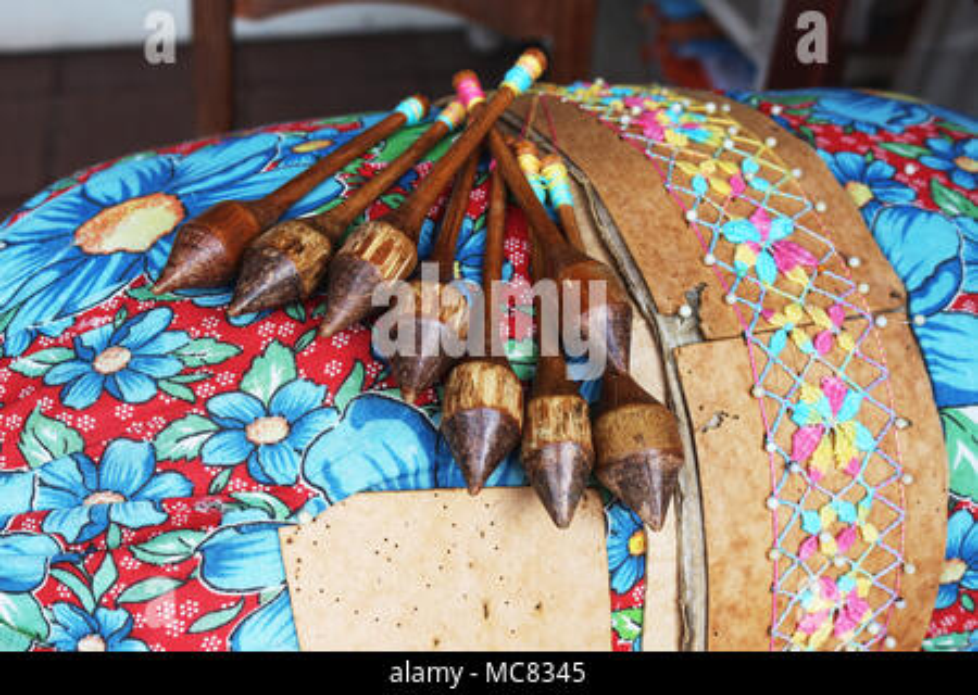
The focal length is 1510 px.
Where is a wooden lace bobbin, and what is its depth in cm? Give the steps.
Pixel: (550, 378)
Opposite edges: (494, 131), (563, 526)
Size in pixels = √((563 − 494)² + (526 − 131)²) = 401 px
Physical size ≈ 13.0 cm
Distance from the camera = focal length × physical size ÷ size in pixels = 1510 × 13.0 ÷ 401 = 49.0 cm
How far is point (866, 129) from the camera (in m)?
0.645
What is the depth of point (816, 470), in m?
0.540
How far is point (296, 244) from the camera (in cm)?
51.9
